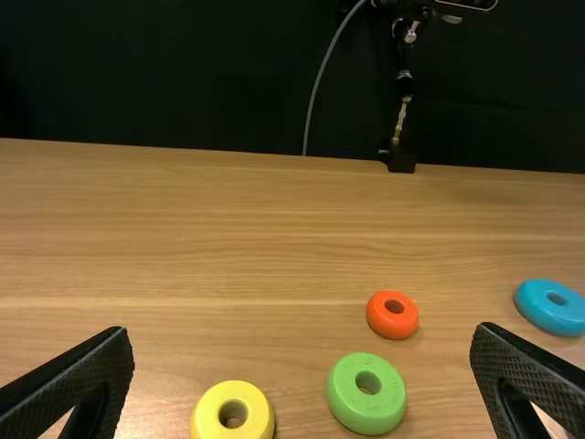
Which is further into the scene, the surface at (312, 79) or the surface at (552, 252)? The surface at (312, 79).
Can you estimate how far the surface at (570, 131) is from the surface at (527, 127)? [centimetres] 10.5 centimetres.
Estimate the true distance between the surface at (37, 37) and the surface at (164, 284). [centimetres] 48.8 centimetres.
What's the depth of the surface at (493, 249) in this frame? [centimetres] 42.8 centimetres.
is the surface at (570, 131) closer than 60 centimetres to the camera Nope.
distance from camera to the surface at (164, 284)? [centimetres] 31.4 centimetres.
